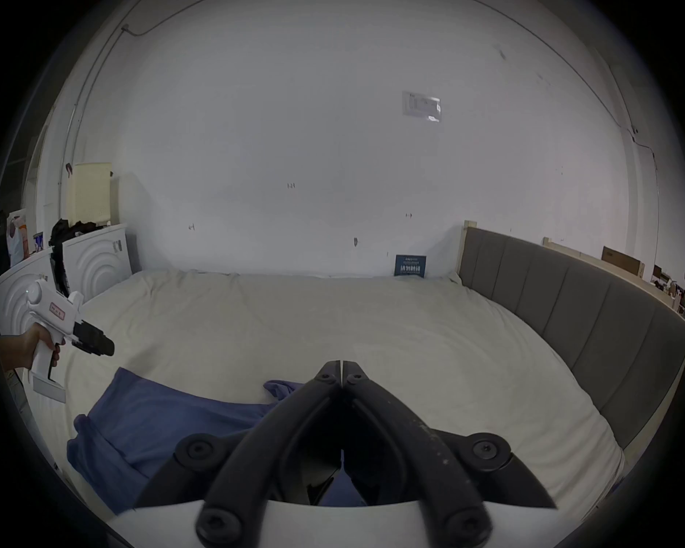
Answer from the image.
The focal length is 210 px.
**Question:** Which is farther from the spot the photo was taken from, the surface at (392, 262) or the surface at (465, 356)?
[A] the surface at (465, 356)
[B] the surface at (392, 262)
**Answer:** [B]

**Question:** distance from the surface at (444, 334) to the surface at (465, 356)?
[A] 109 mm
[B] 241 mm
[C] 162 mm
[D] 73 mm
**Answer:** [A]

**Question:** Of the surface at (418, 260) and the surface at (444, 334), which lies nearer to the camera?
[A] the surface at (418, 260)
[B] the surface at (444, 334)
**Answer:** [B]

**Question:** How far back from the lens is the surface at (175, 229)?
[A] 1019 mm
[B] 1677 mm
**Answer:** [A]

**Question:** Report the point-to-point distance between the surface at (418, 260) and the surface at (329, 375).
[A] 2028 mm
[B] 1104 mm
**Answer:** [B]

